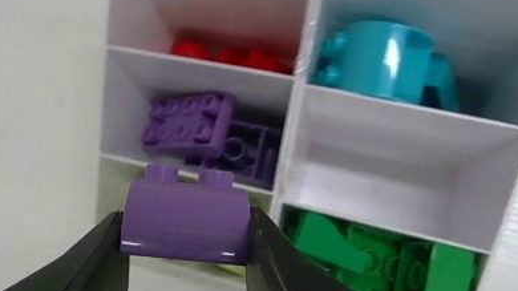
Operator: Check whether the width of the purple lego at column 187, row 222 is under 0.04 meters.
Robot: Yes
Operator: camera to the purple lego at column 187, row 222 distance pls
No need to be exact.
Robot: Around 13 centimeters
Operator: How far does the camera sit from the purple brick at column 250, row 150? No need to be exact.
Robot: Around 30 centimeters
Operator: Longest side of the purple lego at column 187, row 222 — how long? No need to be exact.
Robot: Around 3 centimeters
